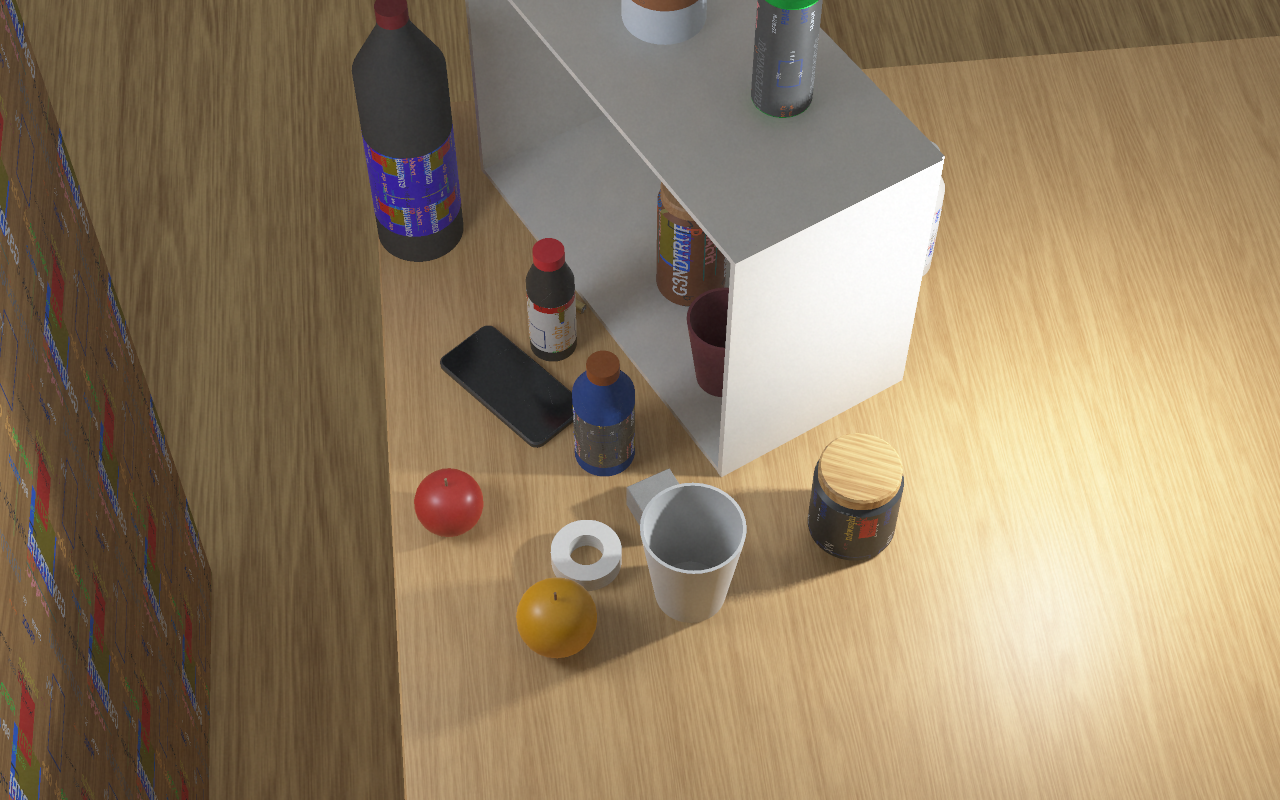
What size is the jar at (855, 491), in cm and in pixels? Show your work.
True span ≈ 11.7 cm
Edges: (843, 558), (867, 434)
Span in pixels = √((867 − 843)² + (558 − 434)²) = 126 px
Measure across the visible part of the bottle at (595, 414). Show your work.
True span ≈ 5.5 cm
Edges: (573, 414), (634, 414)
Span in pixels = 634 − 573 = 61 px
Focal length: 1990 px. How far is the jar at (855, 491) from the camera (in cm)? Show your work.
Distance from the camera = focal length × true span / span in pixels = 1990 × 11.7 / 126 = 184.8 cm
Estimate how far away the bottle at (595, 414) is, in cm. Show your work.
Distance from the camera = focal length × true span / span in pixels = 1990 × 5.5 / 61 = 179.4 cm
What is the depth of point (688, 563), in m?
1.81
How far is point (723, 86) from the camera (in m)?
1.73
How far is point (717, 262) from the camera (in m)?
1.93
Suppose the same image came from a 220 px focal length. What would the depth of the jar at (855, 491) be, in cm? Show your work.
Distance from the camera = focal length × true span / span in pixels = 220 × 11.7 / 126 = 20.4 cm
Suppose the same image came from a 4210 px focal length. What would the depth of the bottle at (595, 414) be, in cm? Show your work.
Distance from the camera = focal length × true span / span in pixels = 4210 × 5.5 / 61 = 379.6 cm
